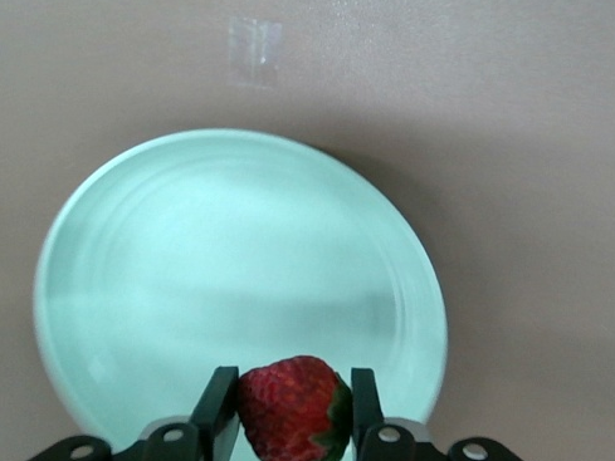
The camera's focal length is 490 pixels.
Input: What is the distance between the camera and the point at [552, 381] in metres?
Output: 0.250
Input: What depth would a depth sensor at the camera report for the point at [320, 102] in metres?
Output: 0.224
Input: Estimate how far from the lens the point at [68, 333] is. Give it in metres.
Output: 0.255
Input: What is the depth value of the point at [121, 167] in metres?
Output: 0.220
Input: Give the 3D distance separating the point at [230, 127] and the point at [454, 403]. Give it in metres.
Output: 0.186
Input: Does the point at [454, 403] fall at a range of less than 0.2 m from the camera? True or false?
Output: False.
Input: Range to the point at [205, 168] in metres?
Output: 0.230
